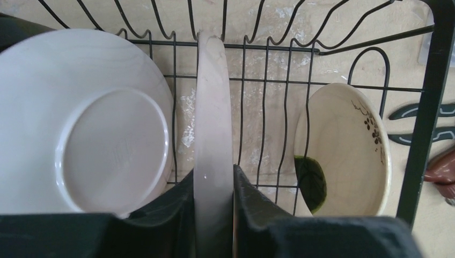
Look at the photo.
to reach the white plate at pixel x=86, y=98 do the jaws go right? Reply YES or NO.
NO

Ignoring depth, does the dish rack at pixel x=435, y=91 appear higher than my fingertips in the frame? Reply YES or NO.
YES

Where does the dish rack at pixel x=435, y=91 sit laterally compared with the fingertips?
14.2 centimetres to the right

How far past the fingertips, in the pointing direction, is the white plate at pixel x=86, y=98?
3.8 centimetres

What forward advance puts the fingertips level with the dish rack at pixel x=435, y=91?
3.9 centimetres

